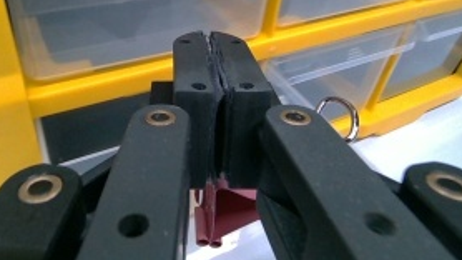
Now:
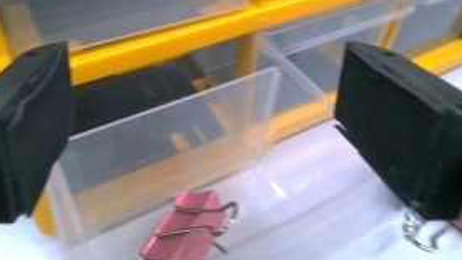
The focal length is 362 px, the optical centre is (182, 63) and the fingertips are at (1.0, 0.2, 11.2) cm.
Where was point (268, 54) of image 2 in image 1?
[275, 83]
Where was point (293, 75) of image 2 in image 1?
[298, 104]
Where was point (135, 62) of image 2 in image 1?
[143, 85]
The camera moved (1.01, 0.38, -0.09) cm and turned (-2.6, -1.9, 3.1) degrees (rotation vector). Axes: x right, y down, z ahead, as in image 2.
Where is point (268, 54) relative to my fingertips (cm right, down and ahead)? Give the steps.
In image 1: (275, 83)
Lens distortion: small
With the camera's turn undone = (275, 83) rotated by (2.6, 1.9, -3.1) degrees = (288, 61)
Parallax in x = 288 - 268 = 20 px
Pixels from centre = 288 - 182 = 106 px
Depth = (focal length × move right - pixels from centre × move ahead) / parallax = (362 × 1.01 - 106 × (-0.09)) / 20 = (365.62 - (-9.54)) / 20 = 375.16 / 20 = 18.8 cm
Right of the camera = (x - centre x) × depth / focal length = (268 - 182) × 18.8 / 362 = 4.5 cm
Down from the camera = (y - centre y) × depth / focal length = (54 - 63) × 18.8 / 362 = -0.5 cm
Offset = (right, down, depth) - fingertips = (4.5, -0.5, 18.8) - (1.0, 0.2, 11.2) = (3.5, -0.7, 7.6) cm
Between the fingers? no
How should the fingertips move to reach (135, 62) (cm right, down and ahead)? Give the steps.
In image 1: (143, 85)
Lens distortion: small
With the camera's turn undone = (143, 85) rotated by (2.6, 1.9, -3.1) degrees = (156, 70)
Parallax in x = 156 - 135 = 21 px
Pixels from centre = 156 - 182 = -26 px
Depth = (focal length × move right - pixels from centre × move ahead) / parallax = (362 × 1.01 - (-26) × (-0.09)) / 21 = (365.62 - 2.34) / 21 = 363.28 / 21 = 17.3 cm
Right of the camera = (x - centre x) × depth / focal length = (135 - 182) × 17.3 / 362 = -2.2 cm
Down from the camera = (y - centre y) × depth / focal length = (62 - 63) × 17.3 / 362 = 0.0 cm
Offset = (right, down, depth) - fingertips = (-2.2, 0.0, 17.3) - (1.0, 0.2, 11.2) = (-3.2, -0.2, 6.1) cm
Between the fingers? no
